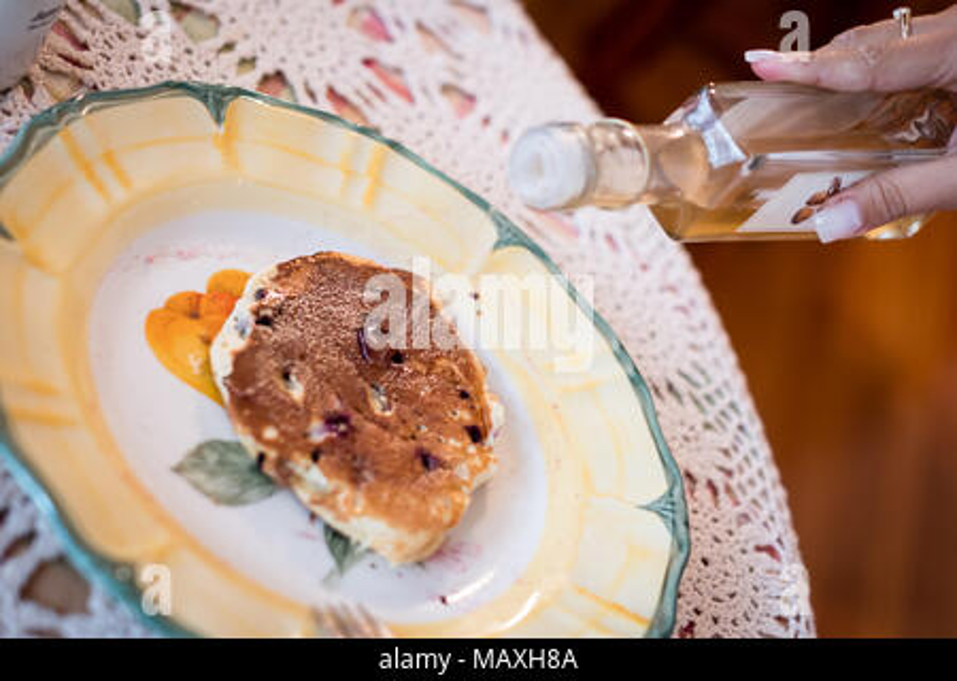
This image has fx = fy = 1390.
<question>Measure the width of the pancake with cocoa dusting at <356, 405> from the image.
Options: 0.19 m | 0.10 m</question>
<answer>0.10 m</answer>
<question>How wide does the bottle cap measure? No need to be exact.</question>
<answer>0.03 m.</answer>
<question>How far back from the lens is the pancake with cocoa dusting at <356, 405>?
Options: 1.81 m | 0.44 m | 3.69 m | 0.89 m</question>
<answer>0.44 m</answer>
